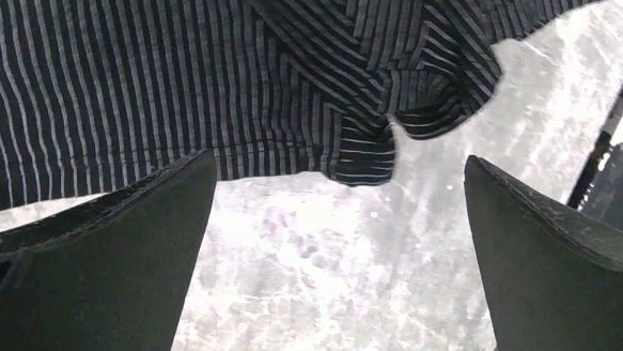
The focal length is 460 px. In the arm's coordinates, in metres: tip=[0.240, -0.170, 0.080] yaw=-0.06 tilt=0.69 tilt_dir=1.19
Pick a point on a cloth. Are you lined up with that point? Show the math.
Cloth: pixel (176, 2)
Where the gripper would land if lowered straight down: (308, 116)
Gap right in the image: about -0.053 m
Gap up in the image: about 0.050 m
Image right, in the arm's axes = (cos(yaw), sin(yaw)) = (cos(-0.06), sin(-0.06)) = (0.998, -0.060)
Image up, in the arm's axes = (-sin(yaw), cos(yaw)) = (0.060, 0.998)
Move = gap right * image right + gap up * image up = -0.053 * (0.998, -0.060) + 0.050 * (0.060, 0.998) = (-0.050, 0.053) m
New position = tip + move = (0.240, -0.170) + (-0.050, 0.053) = (0.190, -0.117) m
Distance to move = sqrt((-0.050)^2 + 0.053^2) = 0.073 m
Lined up (within 0.02 m)? 0.073 >= 0.02, so no
